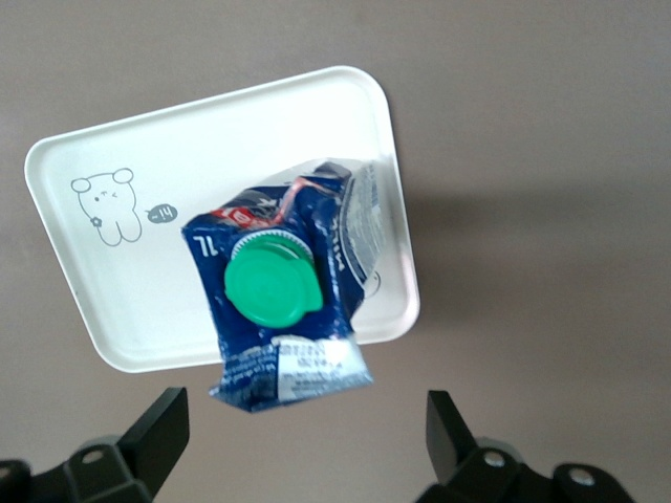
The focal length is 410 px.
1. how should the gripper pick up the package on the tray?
Grip it gently around the sides of the body and keep it level, since squeezing too hard could crush it.
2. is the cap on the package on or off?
The cap is on and looks closed.
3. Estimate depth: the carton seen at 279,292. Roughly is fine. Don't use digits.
Fifteen centimetres
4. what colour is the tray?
The tray is white.
